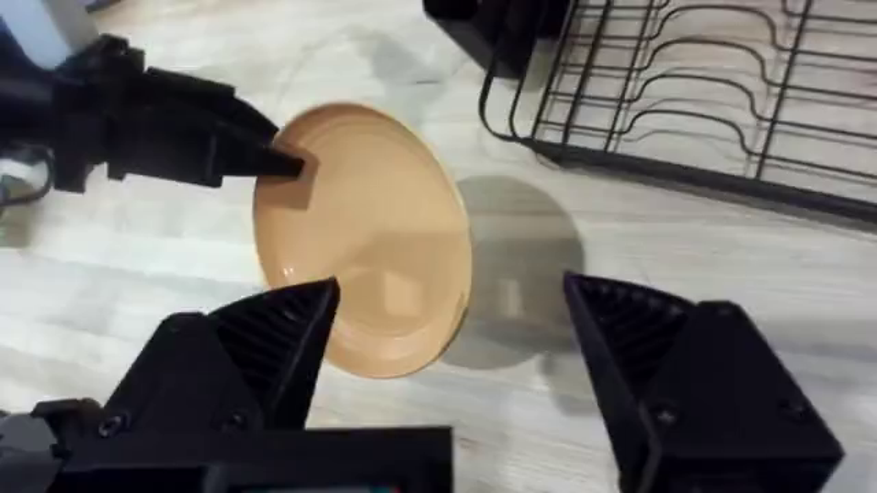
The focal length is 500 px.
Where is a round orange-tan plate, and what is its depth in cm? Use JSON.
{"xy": [363, 223], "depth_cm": 32.8}
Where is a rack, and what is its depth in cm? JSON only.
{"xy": [707, 95], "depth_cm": 39.6}
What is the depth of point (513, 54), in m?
0.40
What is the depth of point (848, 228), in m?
0.34
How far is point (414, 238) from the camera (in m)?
0.31
